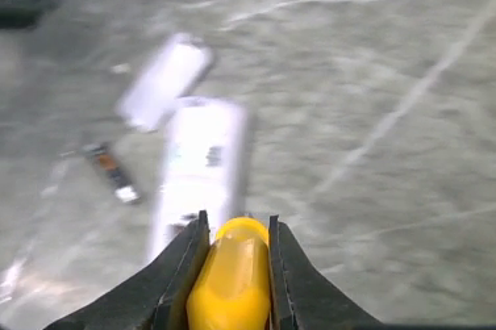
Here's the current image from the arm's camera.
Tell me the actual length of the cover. about 62 millimetres
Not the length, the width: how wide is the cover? about 30 millimetres
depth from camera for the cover about 311 millimetres
